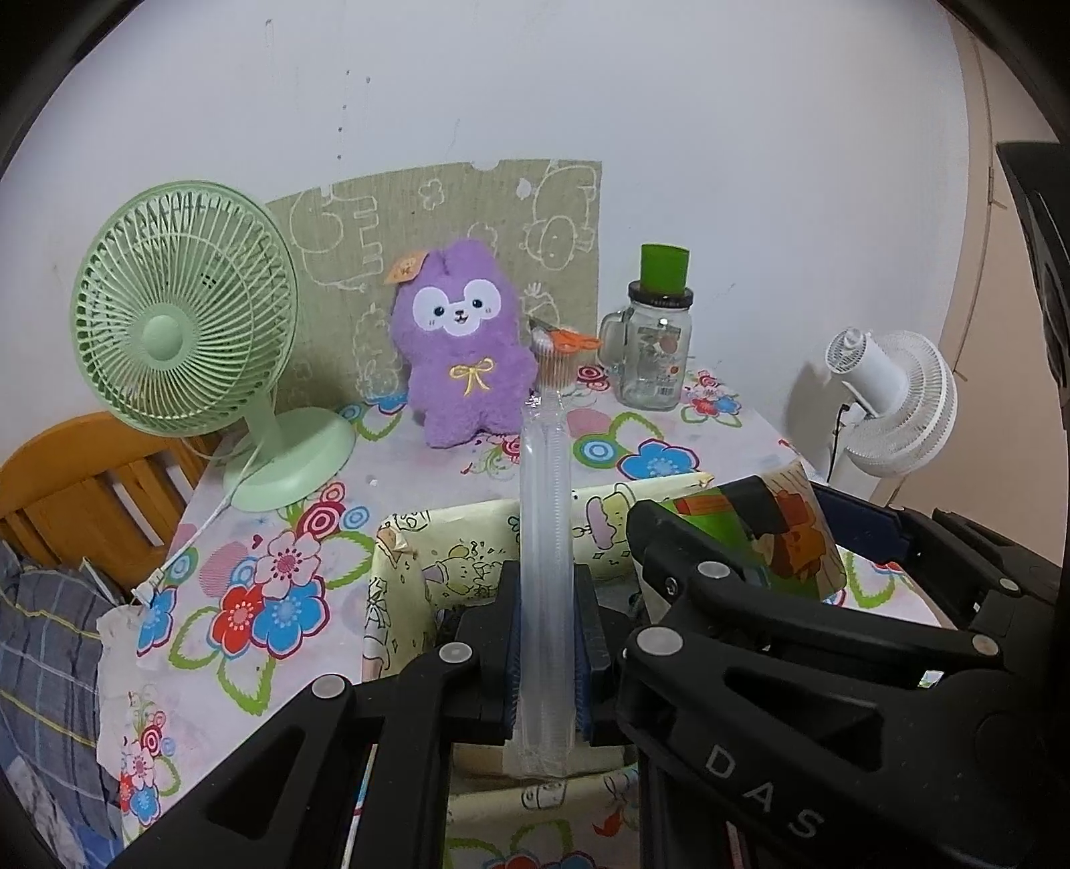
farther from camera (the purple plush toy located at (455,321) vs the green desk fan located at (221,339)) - The purple plush toy.
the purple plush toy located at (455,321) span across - 11.8 centimetres.
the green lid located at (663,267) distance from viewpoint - 36.9 centimetres.
